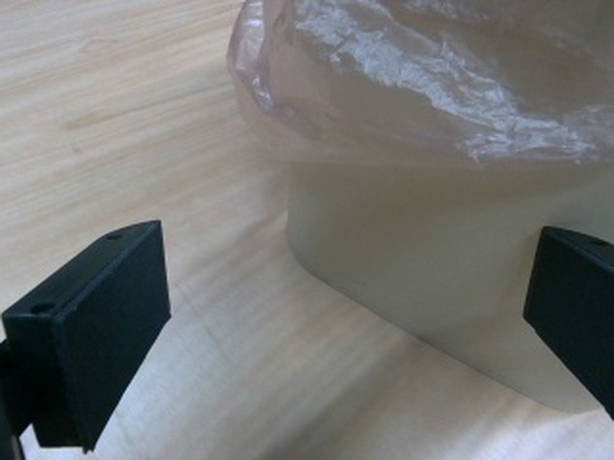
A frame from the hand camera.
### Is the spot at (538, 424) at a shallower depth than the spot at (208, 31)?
yes

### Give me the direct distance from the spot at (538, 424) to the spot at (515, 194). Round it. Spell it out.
ten centimetres

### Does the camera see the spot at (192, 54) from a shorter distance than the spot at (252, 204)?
no

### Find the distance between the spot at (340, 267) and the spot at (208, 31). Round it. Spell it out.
eighteen centimetres

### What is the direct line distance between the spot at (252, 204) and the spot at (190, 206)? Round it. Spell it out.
three centimetres

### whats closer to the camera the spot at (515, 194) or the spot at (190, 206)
the spot at (515, 194)

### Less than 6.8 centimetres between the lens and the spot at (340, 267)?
no

